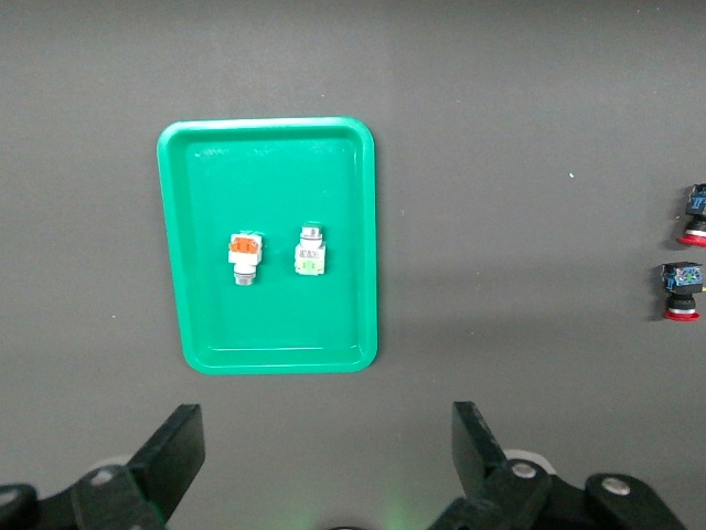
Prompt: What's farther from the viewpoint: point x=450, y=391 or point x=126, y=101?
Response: point x=450, y=391

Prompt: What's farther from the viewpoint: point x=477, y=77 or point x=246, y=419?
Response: point x=246, y=419

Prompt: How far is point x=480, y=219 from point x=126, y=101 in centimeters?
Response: approx. 47.4 centimetres

